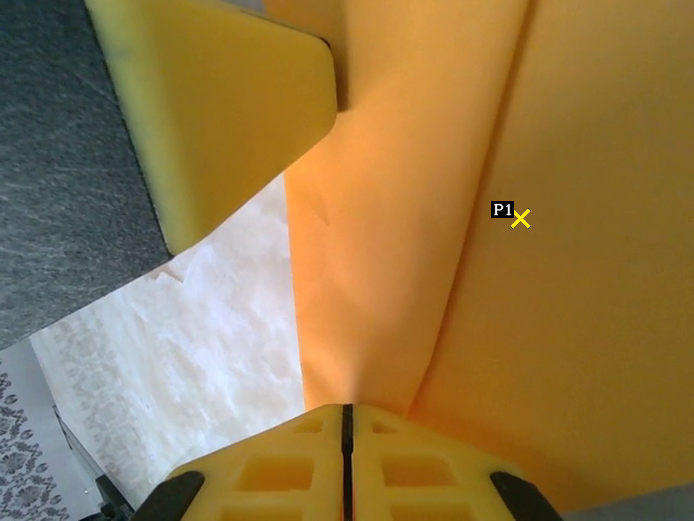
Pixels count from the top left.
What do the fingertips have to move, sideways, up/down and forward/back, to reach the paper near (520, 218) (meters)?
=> 0.026 m right, 0.051 m up and 0.007 m back.
